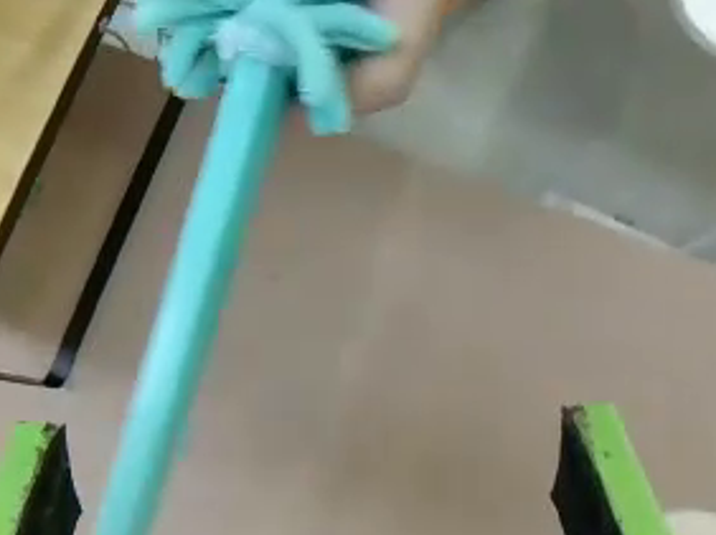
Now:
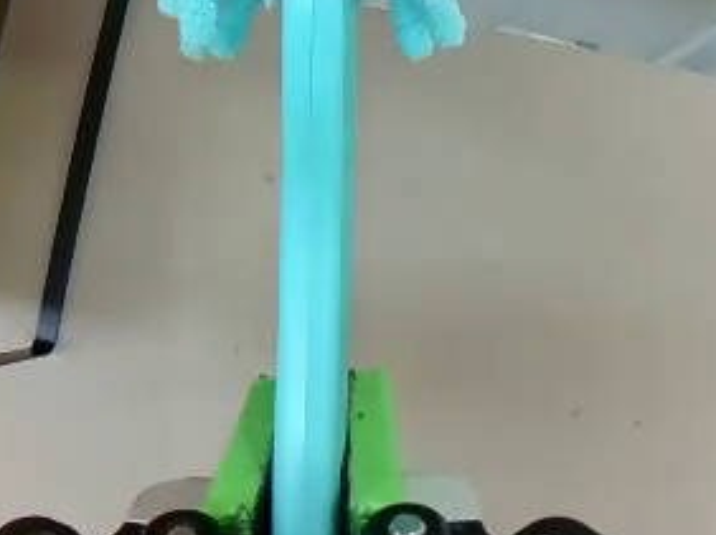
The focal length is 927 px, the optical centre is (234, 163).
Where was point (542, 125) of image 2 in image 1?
[516, 270]
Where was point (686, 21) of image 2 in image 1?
out of view
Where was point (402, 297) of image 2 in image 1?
[368, 397]
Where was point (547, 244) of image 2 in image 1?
[502, 373]
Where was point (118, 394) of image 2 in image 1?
[111, 436]
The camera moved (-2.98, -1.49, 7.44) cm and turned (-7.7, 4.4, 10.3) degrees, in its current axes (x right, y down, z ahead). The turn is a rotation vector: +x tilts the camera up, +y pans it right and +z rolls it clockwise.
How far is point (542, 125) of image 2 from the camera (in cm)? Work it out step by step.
Same point in image 1: (516, 270)
Lens distortion: too large to triangulate
Depth by eye ≈ 43.4 cm
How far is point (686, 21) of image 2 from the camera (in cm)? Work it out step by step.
Same point in image 1: out of view, so can't triangulate
Depth by eye ≈ 115.1 cm
